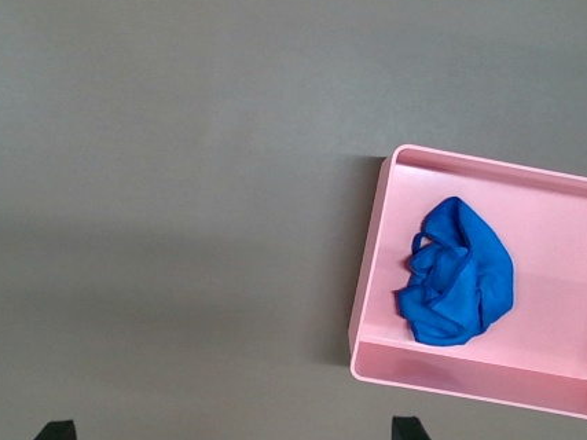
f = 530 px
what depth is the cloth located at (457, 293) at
around 22.9 in
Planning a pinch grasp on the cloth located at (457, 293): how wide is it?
around 5.3 in
